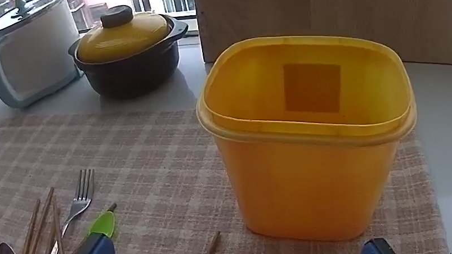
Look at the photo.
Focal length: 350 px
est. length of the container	0.17 m.
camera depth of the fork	0.36 m.
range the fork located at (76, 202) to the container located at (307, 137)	0.29 m.
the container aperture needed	0.12 m.
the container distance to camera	0.19 m.
